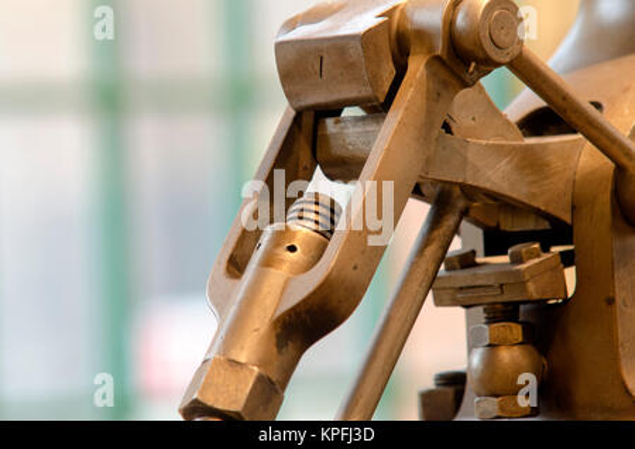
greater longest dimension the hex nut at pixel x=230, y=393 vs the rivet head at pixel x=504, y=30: The hex nut
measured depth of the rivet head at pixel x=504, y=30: 934 millimeters
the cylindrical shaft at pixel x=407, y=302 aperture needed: 16 millimeters
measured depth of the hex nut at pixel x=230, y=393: 866 millimeters
